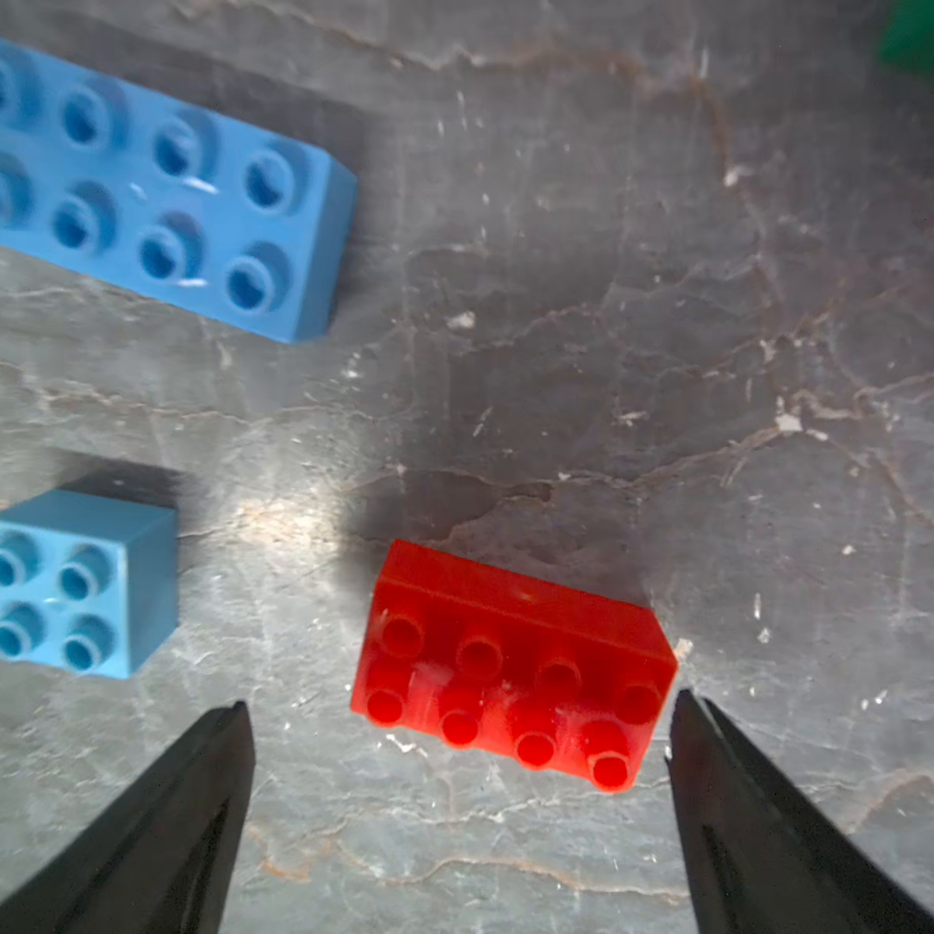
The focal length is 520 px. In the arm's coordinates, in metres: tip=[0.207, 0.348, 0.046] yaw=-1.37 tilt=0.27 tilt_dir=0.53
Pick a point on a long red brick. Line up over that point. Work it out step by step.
Long red brick: at (513, 663)
Where the gripper would land: (483, 702)
Error right in the image ~ 0.006 m
Error up in the image ~ 0.008 m
Image right, in the arm's axes = (cos(yaw), sin(yaw)) = (cos(-1.37), sin(-1.37)) = (0.199, -0.980)
Image up, in the arm's axes = (-sin(yaw), cos(yaw)) = (0.980, 0.199)
Move = error right * image right + error up * image up = 0.006 * (0.199, -0.980) + 0.008 * (0.980, 0.199) = (0.009, -0.004) m
Target = tip + move = (0.207, 0.348) + (0.009, -0.004) = (0.216, 0.344) m
Distance to move = sqrt(0.009**2 + (-0.004)**2) = 0.010 m
Lined up before moving (within 0.02 m)? 0.010 < 0.02, so yes
